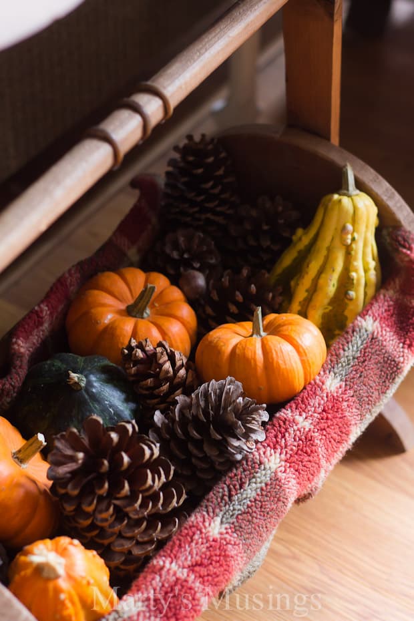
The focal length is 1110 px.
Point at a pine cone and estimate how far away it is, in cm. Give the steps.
Location: (115, 491)
Edges: (83, 423), (150, 554)
Size in the image = √((150 - 83)² + (554 - 423)²) = 147 px
Physical size ≈ 9.1 cm
Depth = focal length × physical size / size in the image = 1110 × 9.1 / 147 = 68.7 cm
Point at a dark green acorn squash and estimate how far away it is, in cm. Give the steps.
Location: (73, 394)
Edges: (14, 405), (130, 385)
Size in the image = √((130 - 14)² + (405 - 385)²) = 118 px
Physical size ≈ 8.1 cm
Depth = focal length × physical size / size in the image = 1110 × 8.1 / 118 = 76.2 cm
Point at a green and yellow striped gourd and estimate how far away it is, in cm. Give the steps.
Location: (332, 261)
Edges: (315, 324), (350, 166)
Size in the image = √((350 - 315)² + (324 - 166)²) = 162 px
Physical size ≈ 12.3 cm
Depth = focal length × physical size / size in the image = 1110 × 12.3 / 162 = 84.3 cm
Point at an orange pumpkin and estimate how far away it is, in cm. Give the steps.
Location: (129, 314)
Edges: (66, 319), (193, 311)
Size in the image = √((193 - 66)² + (319 - 311)²) = 127 px
Physical size ≈ 9.4 cm
Depth = focal length × physical size / size in the image = 1110 × 9.4 / 127 = 82.2 cm
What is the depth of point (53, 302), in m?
0.816
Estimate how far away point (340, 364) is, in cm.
78.2
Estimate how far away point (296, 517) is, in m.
0.938
